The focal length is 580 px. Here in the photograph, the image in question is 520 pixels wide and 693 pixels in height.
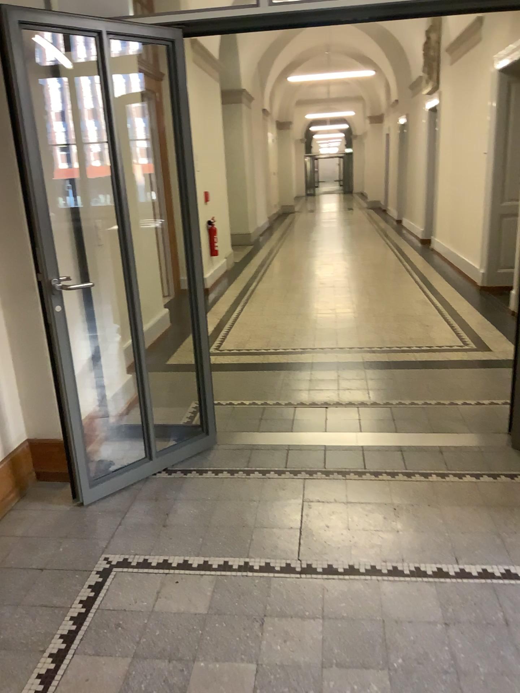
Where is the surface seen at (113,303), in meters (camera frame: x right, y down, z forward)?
(-0.89, -0.22, 3.53)

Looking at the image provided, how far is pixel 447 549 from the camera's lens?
226 centimetres

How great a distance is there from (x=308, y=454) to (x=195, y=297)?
1027 millimetres

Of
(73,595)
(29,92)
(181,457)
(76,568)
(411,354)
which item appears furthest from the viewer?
(411,354)

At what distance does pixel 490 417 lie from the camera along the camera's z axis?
3414 mm

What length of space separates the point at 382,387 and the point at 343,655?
233 centimetres

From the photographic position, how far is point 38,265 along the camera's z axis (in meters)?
2.35

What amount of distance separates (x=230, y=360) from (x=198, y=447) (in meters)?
1.51

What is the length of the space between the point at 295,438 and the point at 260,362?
1323mm

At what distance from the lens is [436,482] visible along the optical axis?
2.74 metres

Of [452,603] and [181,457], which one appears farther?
[181,457]

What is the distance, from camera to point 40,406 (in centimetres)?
290

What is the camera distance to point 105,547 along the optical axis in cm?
238

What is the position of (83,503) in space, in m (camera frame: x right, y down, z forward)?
(-0.82, 0.77, 2.69)

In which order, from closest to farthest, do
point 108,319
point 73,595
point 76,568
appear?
point 73,595 < point 76,568 < point 108,319

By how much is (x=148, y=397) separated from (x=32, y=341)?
628 millimetres

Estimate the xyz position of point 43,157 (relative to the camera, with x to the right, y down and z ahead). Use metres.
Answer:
(-0.91, -0.77, 2.43)

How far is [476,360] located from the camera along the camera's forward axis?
434cm

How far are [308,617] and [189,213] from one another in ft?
6.06

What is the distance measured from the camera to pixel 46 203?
7.73 ft

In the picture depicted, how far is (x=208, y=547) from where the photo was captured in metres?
2.35

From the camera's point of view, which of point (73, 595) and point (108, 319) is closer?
point (73, 595)

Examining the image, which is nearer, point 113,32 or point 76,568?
point 76,568
